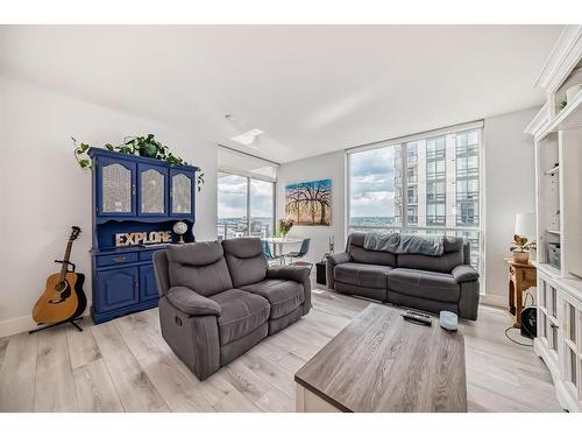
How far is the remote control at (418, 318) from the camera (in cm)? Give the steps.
Edge pixels: (401, 314), (432, 322)
True size parallel to the image plane ≈ 25.0 cm
Size in the image = √((432 - 401)² + (322 - 314)²) = 32 px
Focal length ≈ 220 px
Distance = focal length × true size / size in the image = 220 × 25.0 / 32 = 171.9 cm
